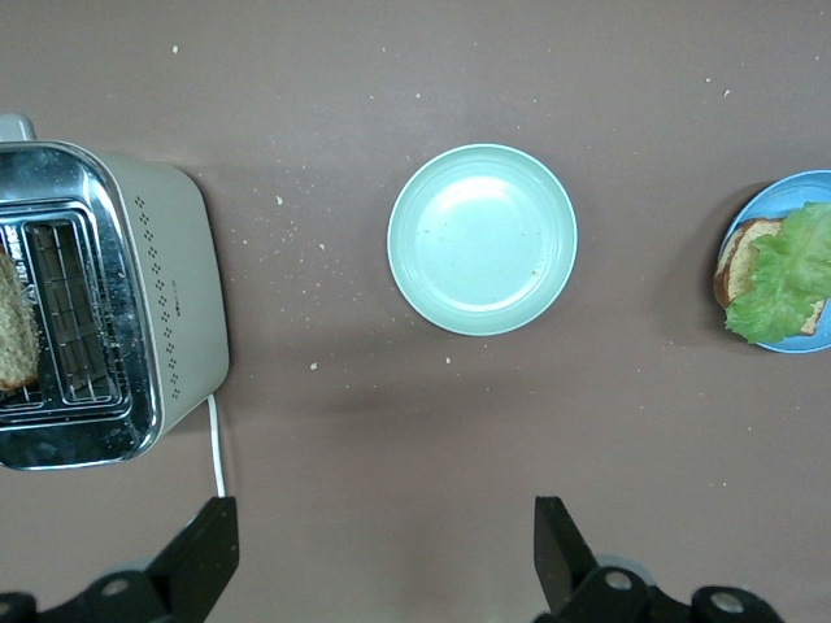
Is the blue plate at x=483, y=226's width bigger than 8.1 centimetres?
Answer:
Yes
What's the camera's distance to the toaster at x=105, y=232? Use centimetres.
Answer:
35.8
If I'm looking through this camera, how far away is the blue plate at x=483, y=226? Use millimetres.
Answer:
538
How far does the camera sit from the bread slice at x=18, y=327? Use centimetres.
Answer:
37.2
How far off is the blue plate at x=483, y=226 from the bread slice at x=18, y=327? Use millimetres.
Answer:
417
